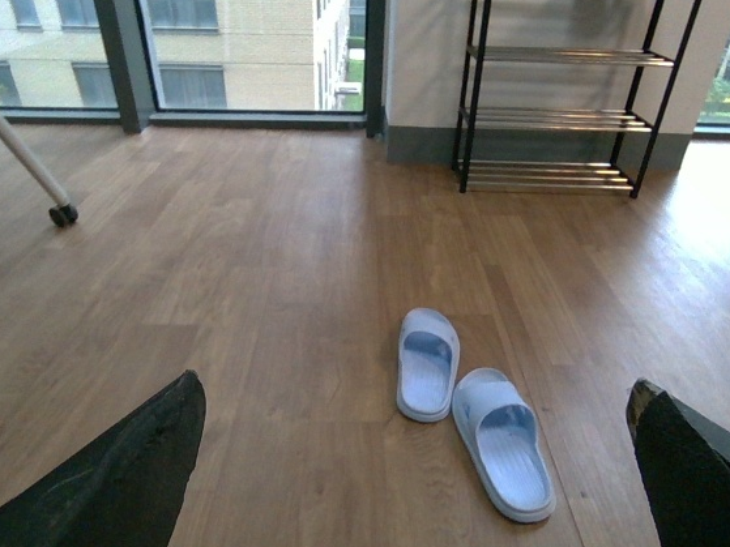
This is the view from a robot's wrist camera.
nearer item, the brick building at (268, 12) vs the spot at (261, 419) ... spot at (261, 419)
farther of the spot at (679, 201) and the spot at (500, 372) ... spot at (679, 201)
closer one (the spot at (72, 312), the spot at (201, 167)) ... spot at (72, 312)
the spot at (502, 191) depth value (m) ... 1.4
depth of the spot at (714, 221) (m) ... 1.3
estimated 3D distance, the spot at (714, 221) to the brick building at (268, 12) (m) ... 1.5
measured distance the spot at (201, 167) to the spot at (502, 191) (m) ... 0.9
Distance (the spot at (261, 419), the spot at (679, 201)) (m) ... 1.3
